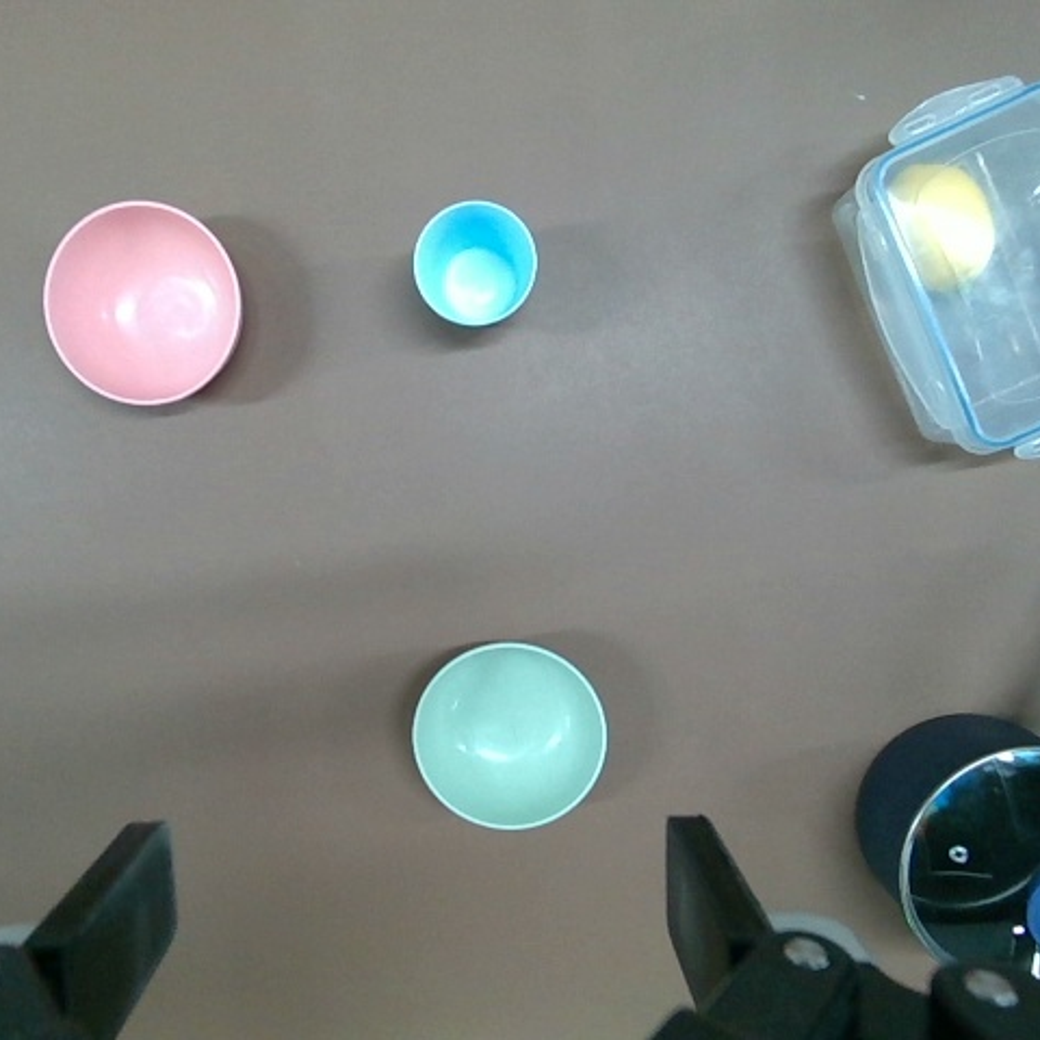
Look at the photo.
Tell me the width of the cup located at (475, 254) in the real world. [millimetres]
around 81 mm
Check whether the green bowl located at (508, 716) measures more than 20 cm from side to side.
no
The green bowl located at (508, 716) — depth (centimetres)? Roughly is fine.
around 62 cm
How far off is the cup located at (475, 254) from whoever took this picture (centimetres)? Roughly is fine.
around 59 cm
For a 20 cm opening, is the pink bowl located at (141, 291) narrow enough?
yes
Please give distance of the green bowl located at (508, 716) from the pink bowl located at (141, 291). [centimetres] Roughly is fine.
around 41 cm
